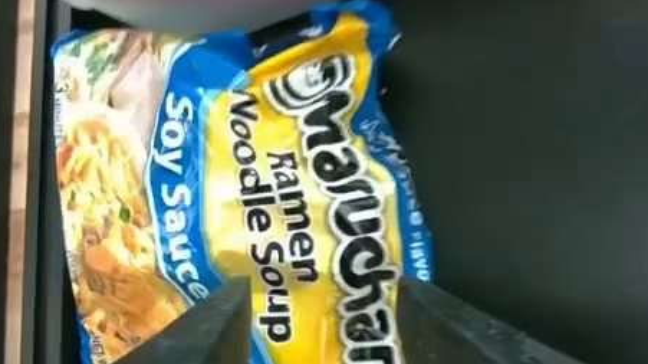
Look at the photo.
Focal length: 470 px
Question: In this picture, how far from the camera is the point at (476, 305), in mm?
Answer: 128 mm

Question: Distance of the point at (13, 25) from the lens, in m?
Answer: 0.188 m

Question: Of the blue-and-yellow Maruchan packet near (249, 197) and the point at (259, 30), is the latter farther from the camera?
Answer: yes

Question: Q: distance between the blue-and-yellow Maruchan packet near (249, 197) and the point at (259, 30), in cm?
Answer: 7.0 cm

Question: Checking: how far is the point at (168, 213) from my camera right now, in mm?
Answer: 119 mm

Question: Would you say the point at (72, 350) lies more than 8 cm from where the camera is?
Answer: yes

